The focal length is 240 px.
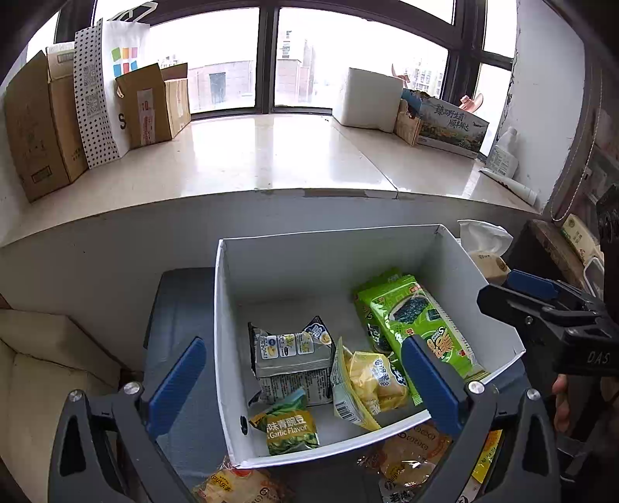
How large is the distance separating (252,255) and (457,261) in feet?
0.847

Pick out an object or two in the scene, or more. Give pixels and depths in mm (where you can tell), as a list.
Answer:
- white box [329, 252]: 276 mm
- dotted paper bag [105, 81]
- garlic pea packet [288, 426]: 183 mm
- grey-and-black packet [290, 356]: 227 mm
- yellow chip bag [371, 383]: 197 mm

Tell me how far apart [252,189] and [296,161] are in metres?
0.117

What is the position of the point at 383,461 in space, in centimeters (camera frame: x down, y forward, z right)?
(20.0, 17.6, 8.1)

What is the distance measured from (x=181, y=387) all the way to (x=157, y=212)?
0.276 metres

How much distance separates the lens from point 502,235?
0.282 m

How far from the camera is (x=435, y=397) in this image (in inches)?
2.81

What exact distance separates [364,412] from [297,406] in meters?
0.063

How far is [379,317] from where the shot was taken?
265 millimetres

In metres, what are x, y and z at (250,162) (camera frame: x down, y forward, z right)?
(-0.171, 0.350, -0.090)

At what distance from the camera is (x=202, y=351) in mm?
101

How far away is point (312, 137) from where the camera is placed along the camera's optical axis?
47.2 cm

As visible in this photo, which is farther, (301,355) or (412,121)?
(412,121)

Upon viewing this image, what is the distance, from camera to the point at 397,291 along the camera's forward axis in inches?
11.20

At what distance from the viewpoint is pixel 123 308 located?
397 mm

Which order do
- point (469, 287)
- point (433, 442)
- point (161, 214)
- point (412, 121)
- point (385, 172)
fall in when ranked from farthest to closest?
1. point (412, 121)
2. point (385, 172)
3. point (161, 214)
4. point (469, 287)
5. point (433, 442)

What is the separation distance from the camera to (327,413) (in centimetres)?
22.8

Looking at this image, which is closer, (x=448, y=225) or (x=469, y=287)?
(x=469, y=287)
